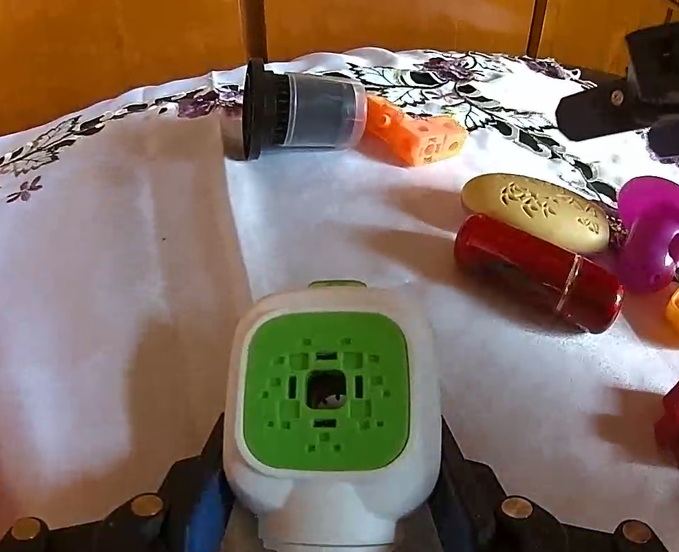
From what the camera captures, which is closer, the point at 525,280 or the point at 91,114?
the point at 525,280

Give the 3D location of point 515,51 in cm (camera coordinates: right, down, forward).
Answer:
(25.0, -32.5, 50.7)

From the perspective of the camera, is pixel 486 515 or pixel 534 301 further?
pixel 534 301

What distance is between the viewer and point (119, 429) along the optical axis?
115 millimetres

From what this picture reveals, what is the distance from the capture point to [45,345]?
5.29 inches

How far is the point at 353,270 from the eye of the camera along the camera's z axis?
17.2 cm

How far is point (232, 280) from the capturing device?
0.163m

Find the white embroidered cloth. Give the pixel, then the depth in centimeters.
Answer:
[72, 316], 14.6 centimeters

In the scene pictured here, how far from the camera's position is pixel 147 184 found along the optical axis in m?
0.212

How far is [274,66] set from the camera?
35.3 centimetres

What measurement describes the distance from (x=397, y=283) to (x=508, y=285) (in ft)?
0.154

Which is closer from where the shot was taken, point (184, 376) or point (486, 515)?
point (486, 515)

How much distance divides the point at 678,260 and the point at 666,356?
0.046 metres

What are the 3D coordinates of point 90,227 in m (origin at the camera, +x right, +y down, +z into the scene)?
(-0.125, -0.027, 0.186)

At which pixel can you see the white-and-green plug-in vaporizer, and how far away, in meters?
(330, 419), 0.086 meters

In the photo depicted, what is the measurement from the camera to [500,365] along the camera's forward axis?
0.141m

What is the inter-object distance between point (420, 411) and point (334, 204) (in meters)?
0.135

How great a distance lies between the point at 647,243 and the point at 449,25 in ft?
1.374

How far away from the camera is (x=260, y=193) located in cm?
20.6
